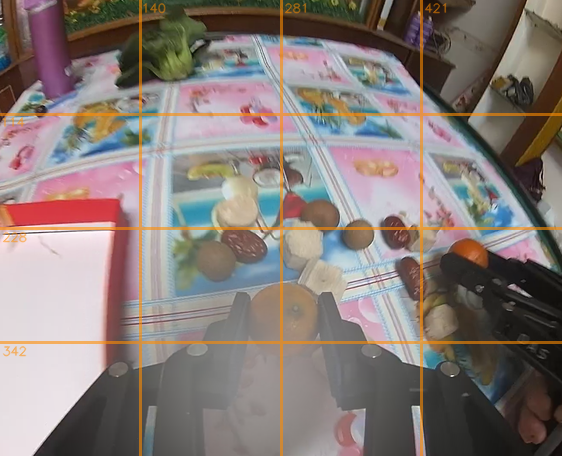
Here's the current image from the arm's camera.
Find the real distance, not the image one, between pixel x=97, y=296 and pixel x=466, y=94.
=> 1621 millimeters
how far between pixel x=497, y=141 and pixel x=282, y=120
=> 1336 millimeters
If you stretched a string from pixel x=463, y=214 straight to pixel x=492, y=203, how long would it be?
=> 88 millimeters
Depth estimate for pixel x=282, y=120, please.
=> 266 millimeters
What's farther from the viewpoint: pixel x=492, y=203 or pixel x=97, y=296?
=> Pixel x=492, y=203
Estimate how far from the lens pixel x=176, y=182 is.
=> 193 millimeters
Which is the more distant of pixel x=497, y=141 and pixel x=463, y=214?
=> Pixel x=497, y=141
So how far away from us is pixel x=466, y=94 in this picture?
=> 1033 millimeters
